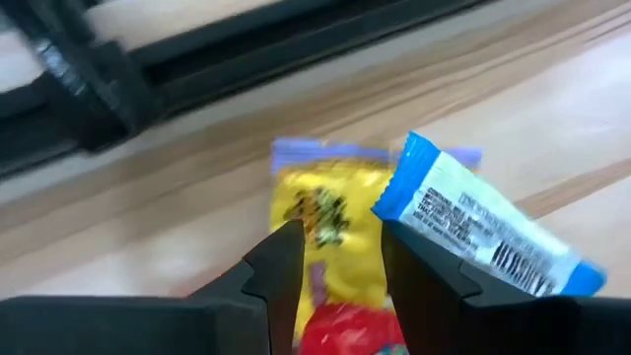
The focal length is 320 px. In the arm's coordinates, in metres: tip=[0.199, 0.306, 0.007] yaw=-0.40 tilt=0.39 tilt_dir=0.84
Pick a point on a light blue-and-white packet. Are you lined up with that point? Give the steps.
Light blue-and-white packet: pixel (426, 196)
Where the gripper would land: (345, 234)
Error right in the picture ≈ 0.025 m
Error up in the picture ≈ 0.014 m
Picture right, in the arm's axes = (cos(yaw), sin(yaw)) = (cos(-0.40), sin(-0.40)) = (0.921, -0.389)
Picture up, in the arm's axes = (-sin(yaw), cos(yaw)) = (0.389, 0.921)
Move = error right × picture right + error up × picture up = 0.025 × (0.921, -0.389) + 0.014 × (0.389, 0.921) = (0.028, 0.003) m
Target = tip + move = (0.199, 0.306) + (0.028, 0.003) = (0.227, 0.309) m
Distance to move = √(0.028² + 0.003²) = 0.028 m
Lined up (within 0.02 m)? 0.028 ≥ 0.02, so no
